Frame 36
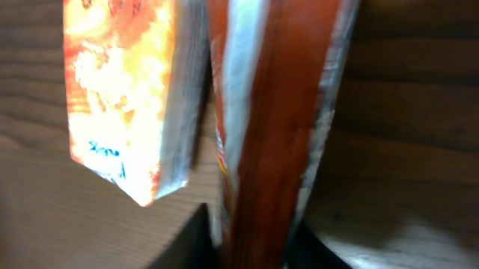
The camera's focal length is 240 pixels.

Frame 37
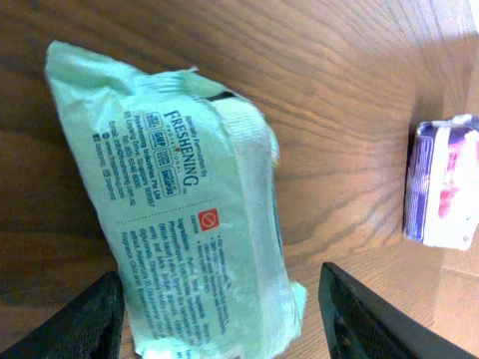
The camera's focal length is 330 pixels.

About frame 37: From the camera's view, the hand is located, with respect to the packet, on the left.
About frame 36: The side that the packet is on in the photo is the left.
